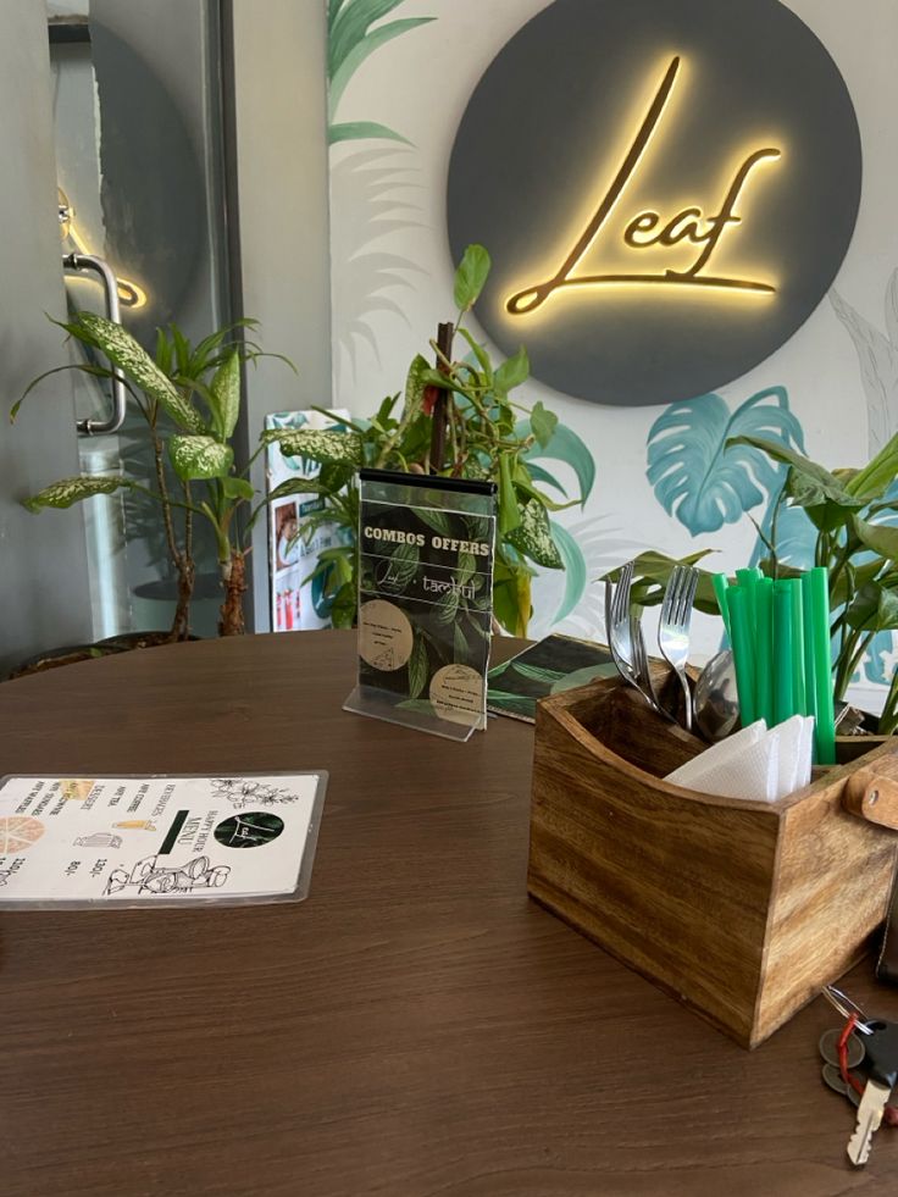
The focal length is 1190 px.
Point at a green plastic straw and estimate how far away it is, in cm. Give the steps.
Location: (822, 668)
Edges: (820, 565), (827, 763)
Span in the image = sqrt((827 - 820)^2 + (763 - 565)^2) = 198 px
Actual span ≈ 11.5 cm
Distance = focal length * actual span / span in the image = 1190 * 11.5 / 198 = 69.1 cm
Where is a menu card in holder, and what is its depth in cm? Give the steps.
Location: (425, 602)
Edges: (422, 475), (425, 731)
Span in the image = sqrt((425 - 422)^2 + (731 - 475)^2) = 256 px
Actual span ≈ 21.2 cm
Distance = focal length * actual span / span in the image = 1190 * 21.2 / 256 = 98.5 cm
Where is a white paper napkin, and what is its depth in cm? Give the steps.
Location: (753, 763)
Edges: (674, 783), (811, 747)
Span in the image = sqrt((811 - 674)^2 + (783 - 747)^2) = 142 px
Actual span ≈ 7.8 cm
Distance = focal length * actual span / span in the image = 1190 * 7.8 / 142 = 65.4 cm
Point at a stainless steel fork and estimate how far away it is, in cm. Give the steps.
Location: (678, 627)
Edges: (677, 565), (687, 730)
Span in the image = sqrt((687 - 677)^2 + (730 - 565)^2) = 165 px
Actual span ≈ 11.0 cm
Distance = focal length * actual span / span in the image = 1190 * 11.0 / 165 = 79.3 cm
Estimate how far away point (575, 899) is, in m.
0.719
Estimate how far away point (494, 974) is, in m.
0.682
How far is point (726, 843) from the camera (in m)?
0.619
